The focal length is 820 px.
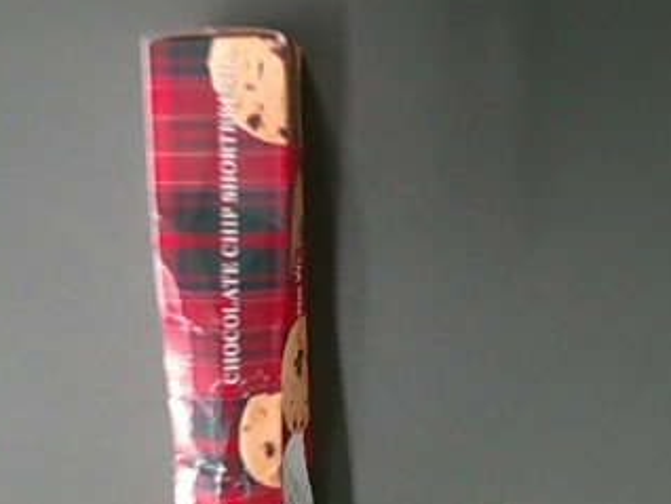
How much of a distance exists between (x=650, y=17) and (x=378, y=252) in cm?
13.3

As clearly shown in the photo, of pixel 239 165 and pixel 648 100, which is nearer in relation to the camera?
pixel 239 165

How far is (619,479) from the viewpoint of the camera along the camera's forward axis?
34.3cm

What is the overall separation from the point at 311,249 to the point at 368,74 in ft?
0.230

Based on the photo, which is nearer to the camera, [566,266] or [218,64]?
[218,64]

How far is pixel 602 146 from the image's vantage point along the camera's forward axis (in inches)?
12.54

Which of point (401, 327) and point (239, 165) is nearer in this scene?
point (239, 165)

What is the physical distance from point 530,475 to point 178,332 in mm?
178

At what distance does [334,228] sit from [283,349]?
87mm

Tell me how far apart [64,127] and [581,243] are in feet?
0.672

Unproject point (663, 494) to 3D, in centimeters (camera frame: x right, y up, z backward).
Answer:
(13.5, -10.0, -34.4)

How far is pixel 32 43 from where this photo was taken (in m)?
0.302

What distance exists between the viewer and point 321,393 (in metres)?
0.332

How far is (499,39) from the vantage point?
12.23 inches

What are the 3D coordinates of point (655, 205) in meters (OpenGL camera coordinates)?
(0.123, 0.018, -0.323)

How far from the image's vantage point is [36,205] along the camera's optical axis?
313mm

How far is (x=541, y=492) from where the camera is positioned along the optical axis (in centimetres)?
34.3

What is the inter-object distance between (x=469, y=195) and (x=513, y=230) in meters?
0.023

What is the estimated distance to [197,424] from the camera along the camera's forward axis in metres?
0.239

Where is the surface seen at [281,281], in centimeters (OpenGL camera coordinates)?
(-1.6, -0.9, -23.7)

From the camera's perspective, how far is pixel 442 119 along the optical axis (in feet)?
1.032
